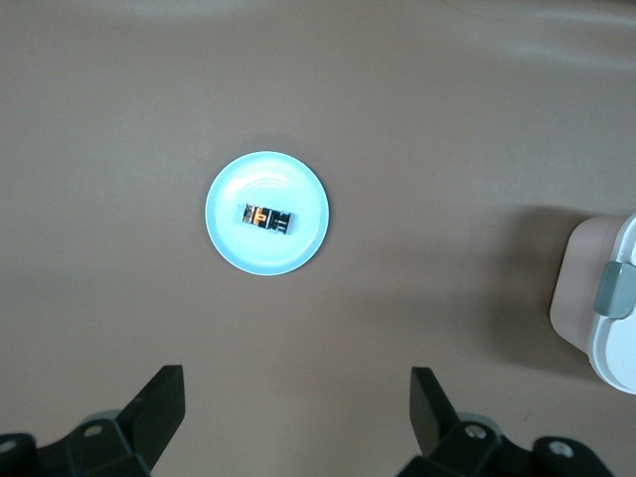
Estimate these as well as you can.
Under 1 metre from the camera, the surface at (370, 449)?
yes
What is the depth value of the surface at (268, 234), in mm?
The surface at (268, 234) has a depth from the camera of 593 millimetres.
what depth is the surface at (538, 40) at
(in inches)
The distance between the lens and the surface at (538, 40) is 22.2 inches.
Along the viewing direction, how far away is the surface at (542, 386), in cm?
From the viewpoint of this photo, the surface at (542, 386) is 61.5 centimetres away.
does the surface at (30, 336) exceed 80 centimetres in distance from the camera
no
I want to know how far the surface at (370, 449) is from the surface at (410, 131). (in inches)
The surface at (410, 131) lies at a distance from the surface at (370, 449) of about 20.2 inches.
